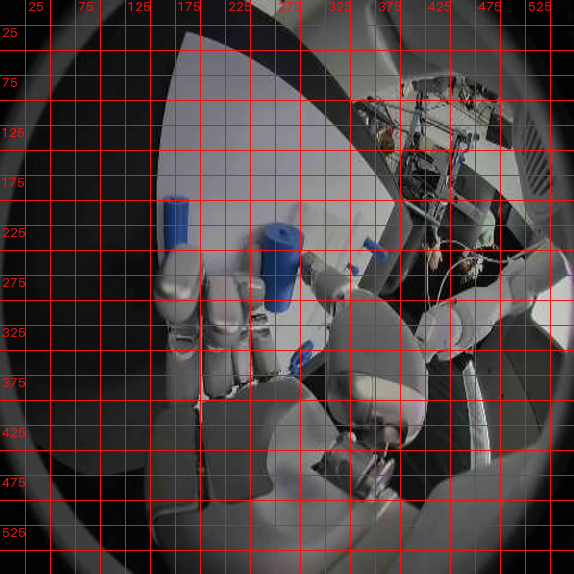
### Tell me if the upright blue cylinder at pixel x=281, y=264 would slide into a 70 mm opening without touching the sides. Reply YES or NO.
YES

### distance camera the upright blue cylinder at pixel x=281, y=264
126 mm

